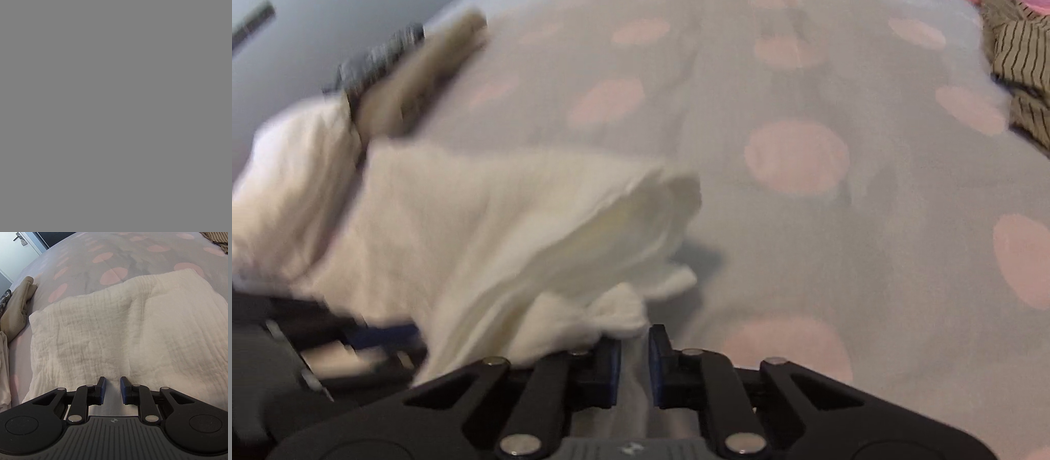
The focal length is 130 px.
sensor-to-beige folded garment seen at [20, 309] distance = 0.29 m.
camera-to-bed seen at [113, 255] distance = 0.33 m.
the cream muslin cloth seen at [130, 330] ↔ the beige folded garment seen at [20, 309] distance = 0.32 m.
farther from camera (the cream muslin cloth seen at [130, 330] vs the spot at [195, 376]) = The cream muslin cloth seen at [130, 330].
